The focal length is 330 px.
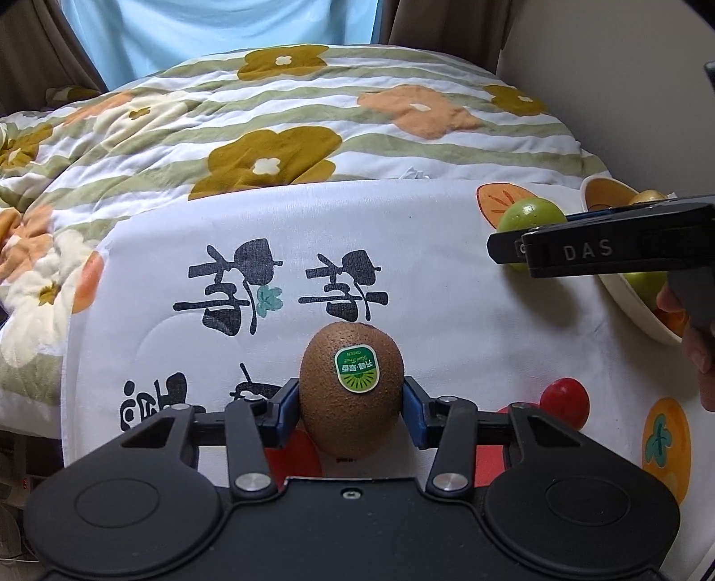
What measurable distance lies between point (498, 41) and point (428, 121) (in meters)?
0.882

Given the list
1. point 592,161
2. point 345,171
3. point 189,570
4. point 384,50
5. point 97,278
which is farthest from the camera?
point 384,50

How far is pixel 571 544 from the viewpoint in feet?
0.115

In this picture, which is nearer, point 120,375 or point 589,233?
point 589,233

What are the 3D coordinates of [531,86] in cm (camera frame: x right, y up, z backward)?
(68.8, 81.6, -100.7)

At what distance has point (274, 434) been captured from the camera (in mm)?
99

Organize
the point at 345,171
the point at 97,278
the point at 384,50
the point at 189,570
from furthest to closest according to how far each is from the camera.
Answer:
the point at 384,50, the point at 345,171, the point at 97,278, the point at 189,570

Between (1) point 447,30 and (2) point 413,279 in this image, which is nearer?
(2) point 413,279

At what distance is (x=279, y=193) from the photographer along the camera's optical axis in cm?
24.8

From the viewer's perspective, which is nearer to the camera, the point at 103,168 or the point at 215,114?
the point at 103,168

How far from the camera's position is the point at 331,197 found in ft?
0.815

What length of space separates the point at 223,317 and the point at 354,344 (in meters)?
0.094

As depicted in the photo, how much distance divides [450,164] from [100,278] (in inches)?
23.41

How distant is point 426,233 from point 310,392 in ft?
0.499

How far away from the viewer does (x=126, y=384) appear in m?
0.155

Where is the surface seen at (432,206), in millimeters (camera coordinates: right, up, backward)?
(59, 66, -253)

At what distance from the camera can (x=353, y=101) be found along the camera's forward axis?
0.699 m

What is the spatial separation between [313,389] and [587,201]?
296mm

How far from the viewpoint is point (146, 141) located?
596 millimetres

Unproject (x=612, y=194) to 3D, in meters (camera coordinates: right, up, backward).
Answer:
(0.280, 0.111, -0.277)

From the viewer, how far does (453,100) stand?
30.31 inches

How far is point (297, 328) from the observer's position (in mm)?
187

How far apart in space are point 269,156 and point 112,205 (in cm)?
32.3
